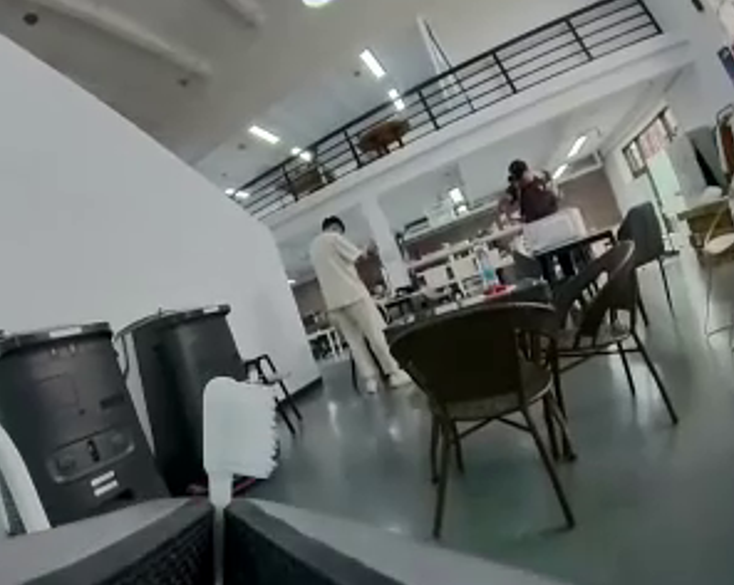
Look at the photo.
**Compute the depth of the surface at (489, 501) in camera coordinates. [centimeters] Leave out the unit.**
124.7

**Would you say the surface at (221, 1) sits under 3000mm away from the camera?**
No.

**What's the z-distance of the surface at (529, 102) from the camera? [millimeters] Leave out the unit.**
4563

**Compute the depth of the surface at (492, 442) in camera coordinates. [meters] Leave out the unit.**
1.737

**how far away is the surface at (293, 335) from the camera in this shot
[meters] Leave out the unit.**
3.987

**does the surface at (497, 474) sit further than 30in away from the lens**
Yes.

